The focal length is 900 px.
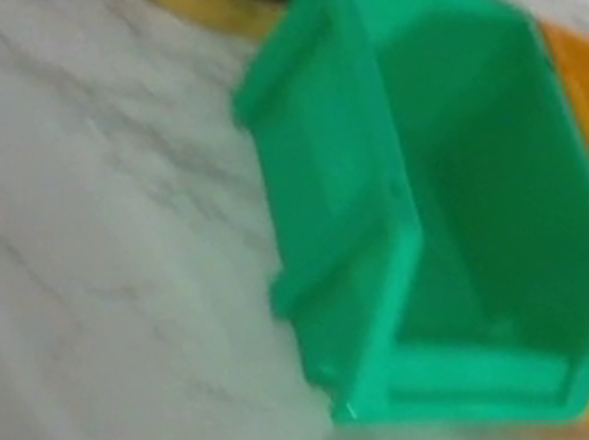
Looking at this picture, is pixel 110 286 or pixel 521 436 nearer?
pixel 110 286

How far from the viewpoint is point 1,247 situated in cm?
28.9

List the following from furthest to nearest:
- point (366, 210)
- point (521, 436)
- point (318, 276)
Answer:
1. point (521, 436)
2. point (318, 276)
3. point (366, 210)

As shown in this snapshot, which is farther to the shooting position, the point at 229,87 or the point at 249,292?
the point at 229,87

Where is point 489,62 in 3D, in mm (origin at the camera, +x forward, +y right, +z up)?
(408, 89, 71)

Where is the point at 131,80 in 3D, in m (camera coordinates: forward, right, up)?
(0.360, -0.061, 0.052)

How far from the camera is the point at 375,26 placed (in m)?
0.383

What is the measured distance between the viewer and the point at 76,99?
34.0 cm

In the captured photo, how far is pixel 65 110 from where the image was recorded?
0.334 meters

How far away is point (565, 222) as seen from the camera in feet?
1.165

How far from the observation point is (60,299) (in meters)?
0.289

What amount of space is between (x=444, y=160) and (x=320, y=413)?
160 mm

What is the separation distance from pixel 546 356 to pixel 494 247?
0.074m

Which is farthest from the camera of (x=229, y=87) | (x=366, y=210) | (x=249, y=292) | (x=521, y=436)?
(x=229, y=87)

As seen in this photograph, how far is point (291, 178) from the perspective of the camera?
0.349 m

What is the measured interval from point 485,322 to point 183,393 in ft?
0.493

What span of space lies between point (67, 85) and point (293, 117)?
82mm

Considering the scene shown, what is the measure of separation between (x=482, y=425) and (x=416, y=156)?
0.139 meters

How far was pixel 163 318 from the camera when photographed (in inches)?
11.99

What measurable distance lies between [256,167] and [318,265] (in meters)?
0.077

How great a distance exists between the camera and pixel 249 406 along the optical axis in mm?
302

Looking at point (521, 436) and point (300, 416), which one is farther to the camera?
point (521, 436)

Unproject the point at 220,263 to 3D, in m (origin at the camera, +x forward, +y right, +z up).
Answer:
(0.331, -0.026, -0.016)
